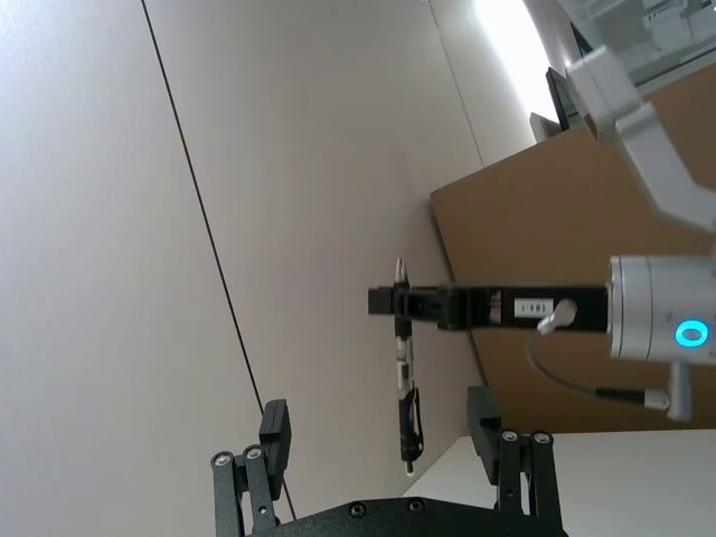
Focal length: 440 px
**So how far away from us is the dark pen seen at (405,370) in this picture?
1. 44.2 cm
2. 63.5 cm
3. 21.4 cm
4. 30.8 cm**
4

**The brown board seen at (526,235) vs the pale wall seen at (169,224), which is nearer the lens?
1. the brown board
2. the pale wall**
2

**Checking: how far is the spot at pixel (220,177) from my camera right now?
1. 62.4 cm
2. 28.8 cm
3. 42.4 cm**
1

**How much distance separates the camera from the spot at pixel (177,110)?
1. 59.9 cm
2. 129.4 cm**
1

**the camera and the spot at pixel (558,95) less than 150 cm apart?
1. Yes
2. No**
2

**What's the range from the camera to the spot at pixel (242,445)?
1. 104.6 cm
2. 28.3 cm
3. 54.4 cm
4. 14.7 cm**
3

